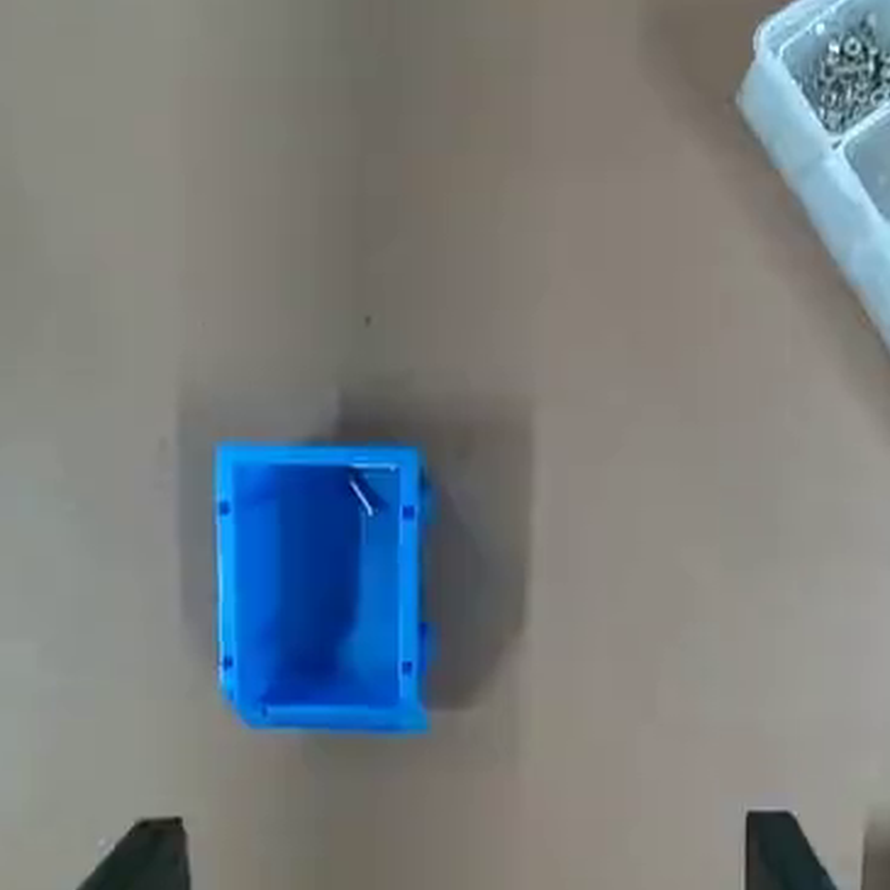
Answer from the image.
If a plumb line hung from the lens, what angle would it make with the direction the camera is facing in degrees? 8
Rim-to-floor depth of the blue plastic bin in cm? 7.5
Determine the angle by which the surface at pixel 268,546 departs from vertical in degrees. 7
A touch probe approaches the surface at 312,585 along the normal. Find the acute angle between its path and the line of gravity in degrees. 0
